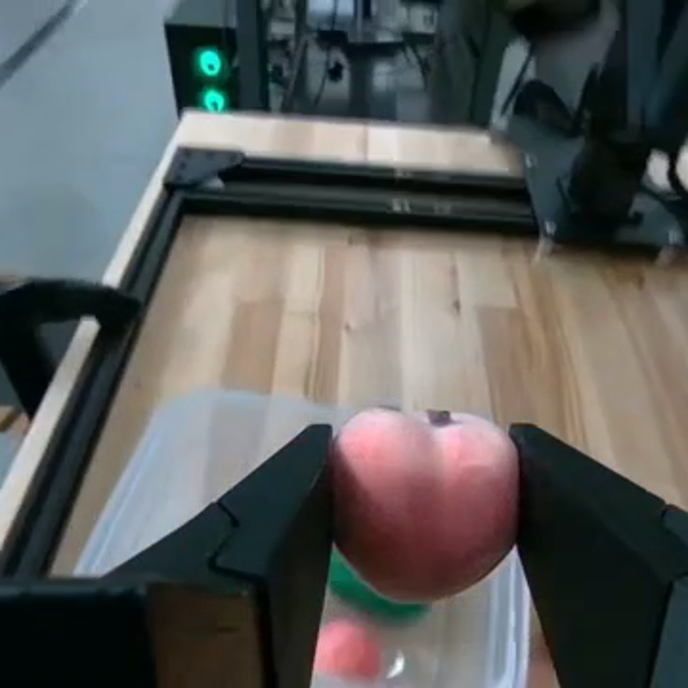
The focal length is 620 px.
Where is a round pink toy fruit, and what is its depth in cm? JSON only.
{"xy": [429, 465], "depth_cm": 9.1}
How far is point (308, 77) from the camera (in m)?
2.462
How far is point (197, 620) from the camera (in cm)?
4.3
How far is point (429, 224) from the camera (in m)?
0.543
